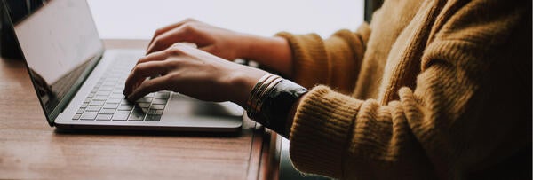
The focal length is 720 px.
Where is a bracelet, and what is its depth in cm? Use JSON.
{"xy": [273, 101], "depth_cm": 80.1}
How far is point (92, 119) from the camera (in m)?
0.818
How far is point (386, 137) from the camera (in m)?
0.762
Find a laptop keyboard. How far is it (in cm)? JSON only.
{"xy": [115, 99], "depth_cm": 86.6}
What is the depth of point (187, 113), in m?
0.827
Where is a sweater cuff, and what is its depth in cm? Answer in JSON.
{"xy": [307, 58], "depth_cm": 101.1}
